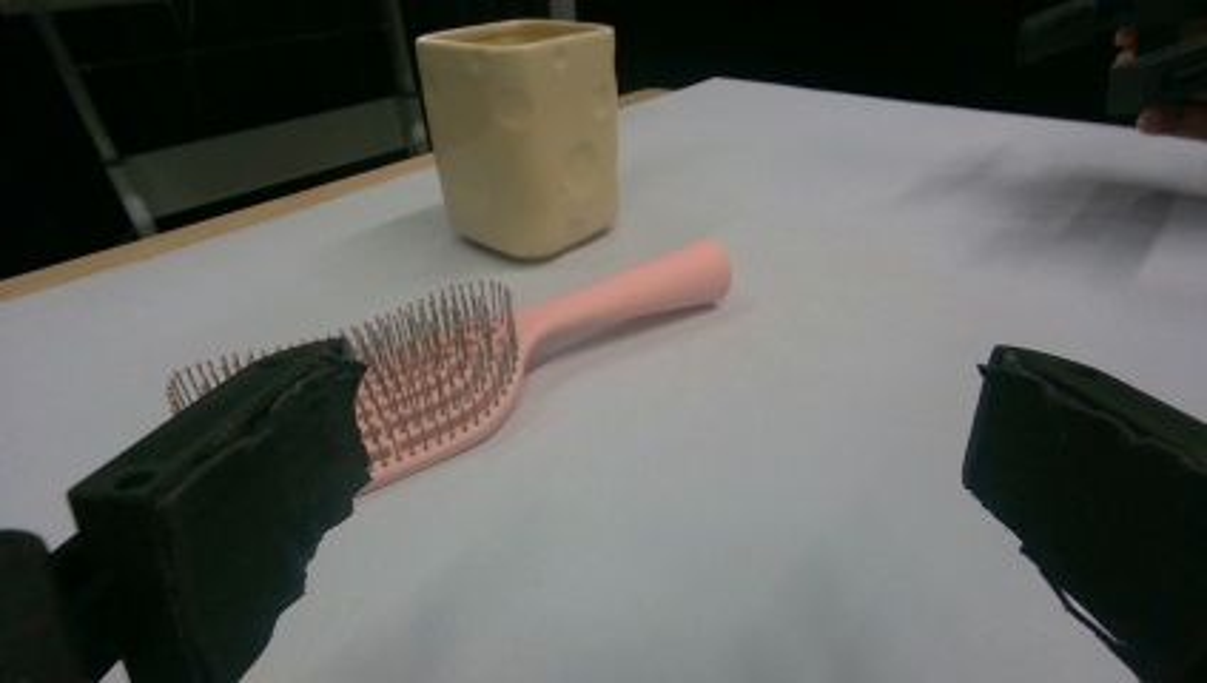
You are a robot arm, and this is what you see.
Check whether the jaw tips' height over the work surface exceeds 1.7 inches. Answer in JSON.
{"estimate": true}

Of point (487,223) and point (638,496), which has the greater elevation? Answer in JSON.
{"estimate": "point (487,223)"}

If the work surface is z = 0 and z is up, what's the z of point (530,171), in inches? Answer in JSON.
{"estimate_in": 2.1}

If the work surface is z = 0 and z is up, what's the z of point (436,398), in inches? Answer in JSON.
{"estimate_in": 0.7}

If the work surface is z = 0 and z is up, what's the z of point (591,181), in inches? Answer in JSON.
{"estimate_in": 1.5}

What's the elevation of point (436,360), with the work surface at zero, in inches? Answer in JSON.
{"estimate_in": 1.0}

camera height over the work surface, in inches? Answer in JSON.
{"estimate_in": 6.2}

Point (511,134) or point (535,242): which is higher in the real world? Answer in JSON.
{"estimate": "point (511,134)"}

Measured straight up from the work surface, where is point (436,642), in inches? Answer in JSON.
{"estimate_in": 0.0}

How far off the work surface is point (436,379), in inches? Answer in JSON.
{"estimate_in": 0.9}

